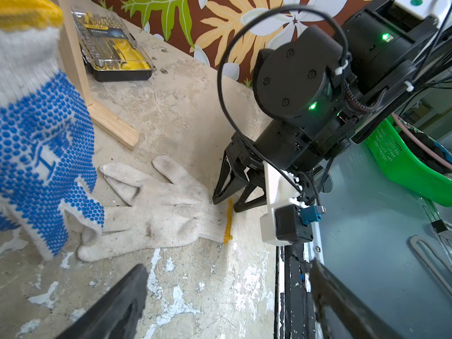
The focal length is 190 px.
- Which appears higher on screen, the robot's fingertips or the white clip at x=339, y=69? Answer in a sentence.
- In the image, the white clip at x=339, y=69 appears higher than the robot's fingertips.
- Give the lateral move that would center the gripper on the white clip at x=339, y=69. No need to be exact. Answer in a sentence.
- The lateral move that lines the hand up with the white clip at x=339, y=69 is 0.09 m right.
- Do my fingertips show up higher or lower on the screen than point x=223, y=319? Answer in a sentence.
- In the image, the fingertips appear higher than point x=223, y=319.
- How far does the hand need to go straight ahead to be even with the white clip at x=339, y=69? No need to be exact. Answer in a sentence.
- Along where the gripper points, the separation between its tips and the white clip at x=339, y=69 is 0.12 m.
